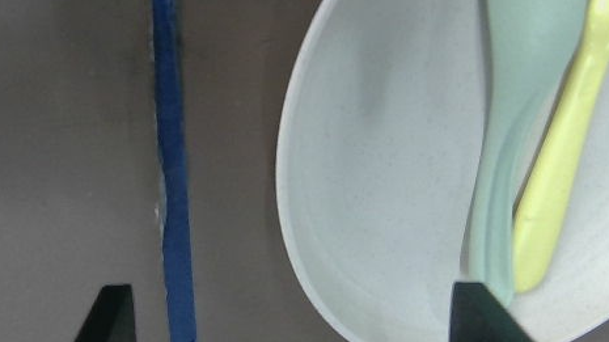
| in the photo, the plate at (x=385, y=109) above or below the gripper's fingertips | above |
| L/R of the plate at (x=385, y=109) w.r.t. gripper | right |
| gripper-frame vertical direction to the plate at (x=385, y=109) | up |
